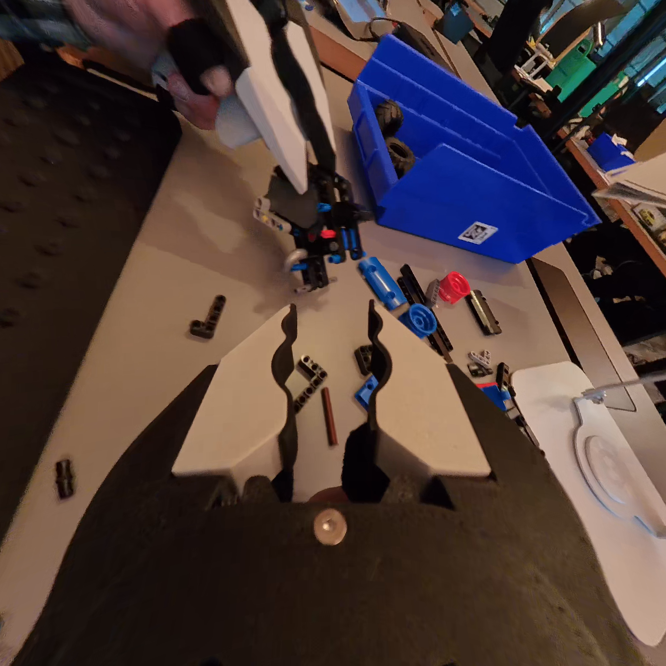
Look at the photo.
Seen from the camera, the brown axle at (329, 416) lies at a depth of 0.189 metres.
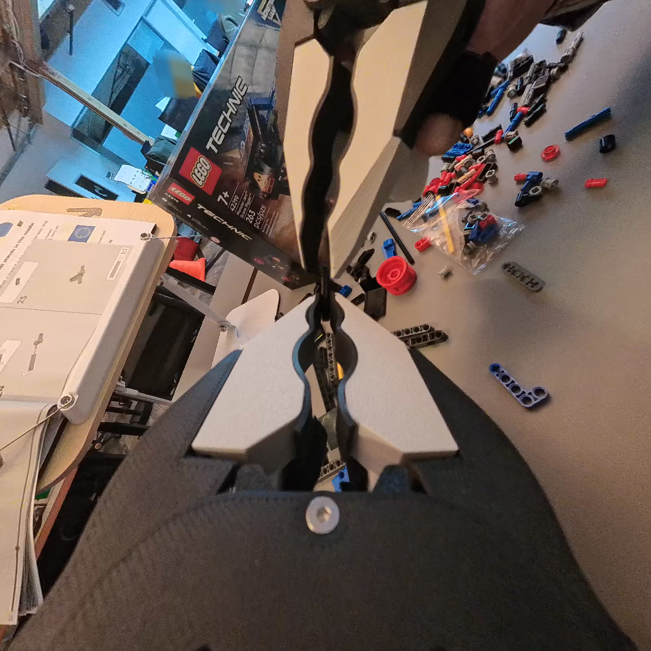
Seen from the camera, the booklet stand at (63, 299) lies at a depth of 0.288 metres.
